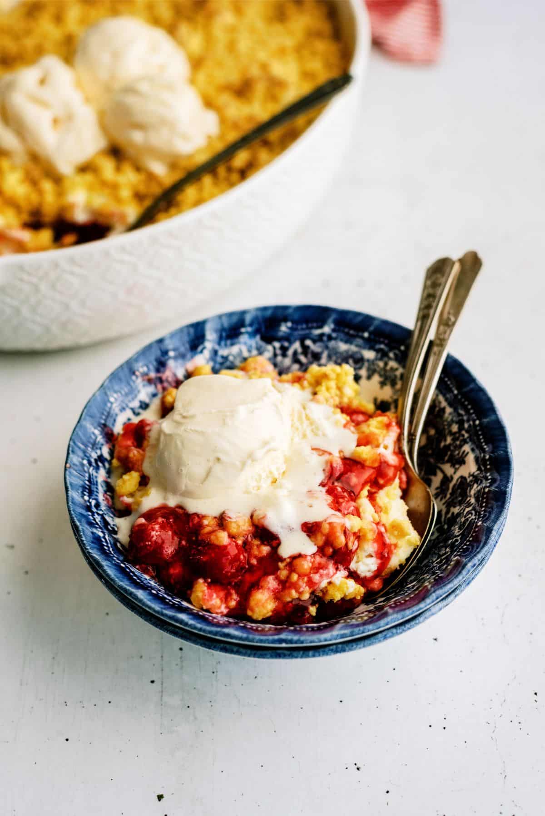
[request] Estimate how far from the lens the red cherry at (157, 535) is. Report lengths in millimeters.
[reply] Close to 385 mm.
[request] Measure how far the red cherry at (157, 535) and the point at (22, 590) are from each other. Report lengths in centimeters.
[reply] Around 7.6 cm, point to point.
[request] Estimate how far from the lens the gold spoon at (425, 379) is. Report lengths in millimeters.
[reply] Close to 430 mm.
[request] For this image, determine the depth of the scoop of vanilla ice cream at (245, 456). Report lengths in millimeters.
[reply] Estimated at 393 mm.
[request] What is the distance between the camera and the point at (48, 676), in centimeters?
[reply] The depth is 40.9 cm.
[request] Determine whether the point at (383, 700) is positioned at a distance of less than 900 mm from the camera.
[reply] Yes
